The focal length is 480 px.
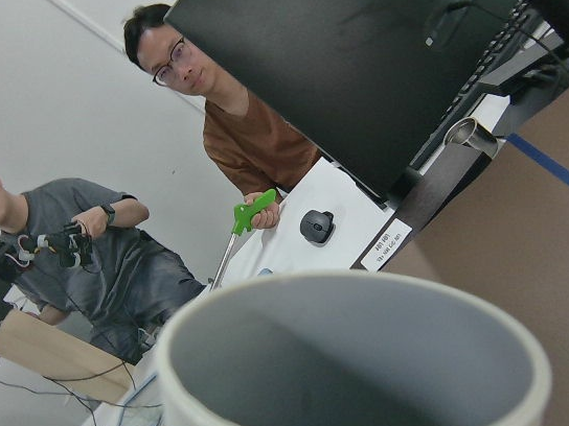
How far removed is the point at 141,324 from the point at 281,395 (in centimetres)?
166.2

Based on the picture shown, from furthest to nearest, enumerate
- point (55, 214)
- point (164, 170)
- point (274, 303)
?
point (164, 170) → point (55, 214) → point (274, 303)

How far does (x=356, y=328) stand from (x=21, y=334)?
1.43 metres

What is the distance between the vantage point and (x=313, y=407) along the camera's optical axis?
0.16m

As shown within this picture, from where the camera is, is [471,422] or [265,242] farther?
[265,242]

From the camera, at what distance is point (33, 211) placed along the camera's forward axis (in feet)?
5.83

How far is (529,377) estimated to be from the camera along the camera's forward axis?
0.11m

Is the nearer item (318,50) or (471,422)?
(471,422)

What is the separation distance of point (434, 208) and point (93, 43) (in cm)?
206.3

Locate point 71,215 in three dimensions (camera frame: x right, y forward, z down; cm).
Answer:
(-76.8, 175.9, 1.0)

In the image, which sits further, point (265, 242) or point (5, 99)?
point (5, 99)

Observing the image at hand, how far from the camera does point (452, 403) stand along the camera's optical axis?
0.14 meters

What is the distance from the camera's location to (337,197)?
1.02 m

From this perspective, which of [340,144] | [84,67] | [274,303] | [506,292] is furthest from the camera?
[84,67]

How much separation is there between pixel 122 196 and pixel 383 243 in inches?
55.56

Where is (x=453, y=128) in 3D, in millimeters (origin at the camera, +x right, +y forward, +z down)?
(250, 714, -124)

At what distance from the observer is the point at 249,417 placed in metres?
0.15

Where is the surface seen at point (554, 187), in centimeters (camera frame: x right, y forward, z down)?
(23.9, 42.4, -2.3)

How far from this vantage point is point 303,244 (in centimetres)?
102.4

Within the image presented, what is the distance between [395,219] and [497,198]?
0.655 feet

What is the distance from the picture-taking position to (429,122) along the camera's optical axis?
23.05 inches

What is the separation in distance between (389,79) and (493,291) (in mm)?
268

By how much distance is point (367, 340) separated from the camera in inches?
5.90
